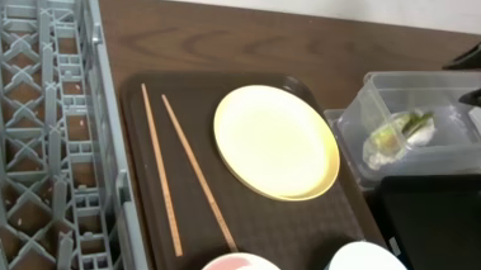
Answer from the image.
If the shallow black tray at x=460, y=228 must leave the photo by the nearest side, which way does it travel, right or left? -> Right
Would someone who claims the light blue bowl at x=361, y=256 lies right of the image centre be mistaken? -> No
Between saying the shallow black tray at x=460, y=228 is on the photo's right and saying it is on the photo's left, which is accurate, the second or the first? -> The first
